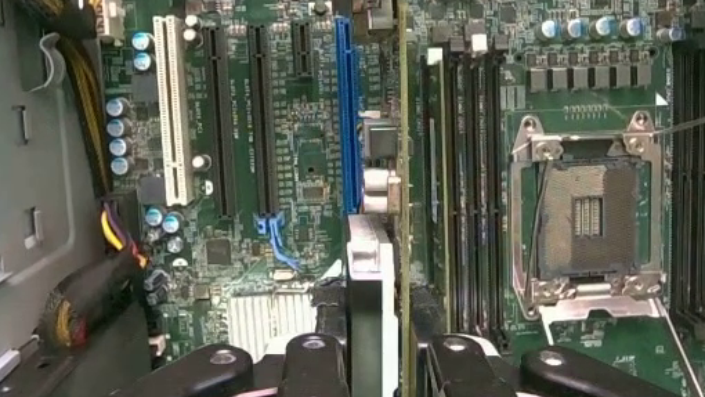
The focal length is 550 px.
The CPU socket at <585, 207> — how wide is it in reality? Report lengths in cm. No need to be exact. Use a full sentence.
Width-wise, the CPU socket at <585, 207> comes in at 8 cm.
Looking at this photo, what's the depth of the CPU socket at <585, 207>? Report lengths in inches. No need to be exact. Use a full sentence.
The CPU socket at <585, 207> sits 11 in from the camera.
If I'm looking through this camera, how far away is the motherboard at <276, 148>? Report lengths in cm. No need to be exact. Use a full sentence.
Measured from the camera, the motherboard at <276, 148> is 26 cm away.
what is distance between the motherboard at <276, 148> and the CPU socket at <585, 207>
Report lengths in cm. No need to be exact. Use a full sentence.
The motherboard at <276, 148> and the CPU socket at <585, 207> are 15 cm apart.
